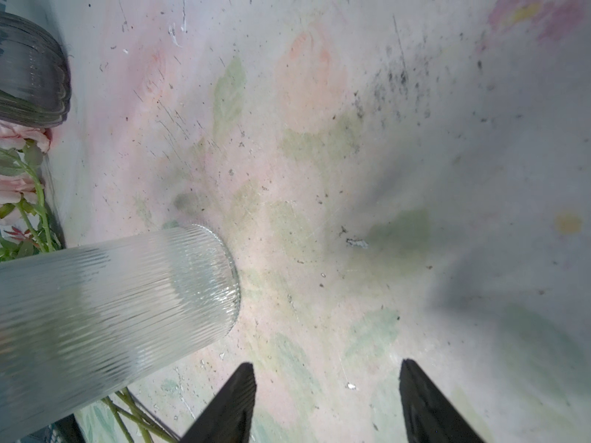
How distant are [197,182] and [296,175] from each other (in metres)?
0.09

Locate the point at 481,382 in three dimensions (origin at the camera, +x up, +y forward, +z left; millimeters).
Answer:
(-66, 100, -82)

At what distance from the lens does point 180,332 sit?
0.16m

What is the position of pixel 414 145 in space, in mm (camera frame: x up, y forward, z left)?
(32, 108, -54)

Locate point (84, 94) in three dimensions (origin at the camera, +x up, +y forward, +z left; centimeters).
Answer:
(12.7, 29.7, 22.5)

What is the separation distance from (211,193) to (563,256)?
197mm

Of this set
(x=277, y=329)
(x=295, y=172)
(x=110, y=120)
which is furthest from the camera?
(x=110, y=120)

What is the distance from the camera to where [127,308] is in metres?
0.14

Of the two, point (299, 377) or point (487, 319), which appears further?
point (299, 377)

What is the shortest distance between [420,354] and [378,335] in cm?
2.1

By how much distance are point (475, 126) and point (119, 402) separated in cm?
45.0

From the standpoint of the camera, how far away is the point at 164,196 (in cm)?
23.0

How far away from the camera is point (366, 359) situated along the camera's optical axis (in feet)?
0.43

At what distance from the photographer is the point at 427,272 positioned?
10.9cm

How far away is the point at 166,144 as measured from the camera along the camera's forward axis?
0.718ft

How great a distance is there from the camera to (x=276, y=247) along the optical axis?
0.528 ft

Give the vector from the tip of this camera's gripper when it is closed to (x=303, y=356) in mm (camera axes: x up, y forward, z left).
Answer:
(-27, 64, 4)

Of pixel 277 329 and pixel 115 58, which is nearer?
pixel 277 329

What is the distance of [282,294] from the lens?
0.16 m

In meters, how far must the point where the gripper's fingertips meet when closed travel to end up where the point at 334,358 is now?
0.06

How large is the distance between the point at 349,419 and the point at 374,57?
0.18m

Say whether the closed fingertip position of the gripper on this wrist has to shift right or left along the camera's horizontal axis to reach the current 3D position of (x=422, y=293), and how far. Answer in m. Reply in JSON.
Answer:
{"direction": "right", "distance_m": 0.050}

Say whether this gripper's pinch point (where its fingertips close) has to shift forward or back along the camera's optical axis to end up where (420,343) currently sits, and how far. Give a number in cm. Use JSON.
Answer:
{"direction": "forward", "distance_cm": 2.1}

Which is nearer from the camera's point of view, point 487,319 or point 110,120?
point 487,319

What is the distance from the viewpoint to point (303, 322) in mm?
155

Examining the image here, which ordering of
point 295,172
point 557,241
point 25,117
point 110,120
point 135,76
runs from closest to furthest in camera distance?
1. point 557,241
2. point 295,172
3. point 135,76
4. point 110,120
5. point 25,117

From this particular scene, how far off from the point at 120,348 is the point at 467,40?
0.21 metres
